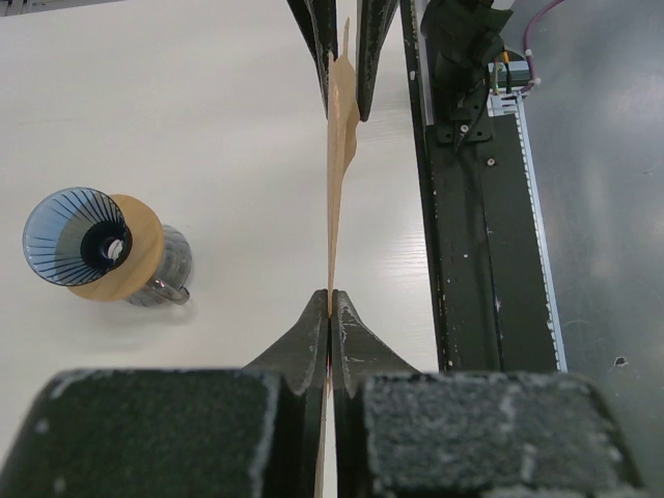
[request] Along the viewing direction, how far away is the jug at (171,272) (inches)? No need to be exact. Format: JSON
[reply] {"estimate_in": 19}
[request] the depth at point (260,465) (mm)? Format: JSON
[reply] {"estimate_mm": 34}
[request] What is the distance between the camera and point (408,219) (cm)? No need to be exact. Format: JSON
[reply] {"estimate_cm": 52}
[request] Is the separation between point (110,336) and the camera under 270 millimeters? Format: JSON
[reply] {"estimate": false}
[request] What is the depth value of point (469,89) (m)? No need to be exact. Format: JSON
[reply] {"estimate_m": 0.53}
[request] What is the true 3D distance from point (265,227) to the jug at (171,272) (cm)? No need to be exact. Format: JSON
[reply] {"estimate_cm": 13}
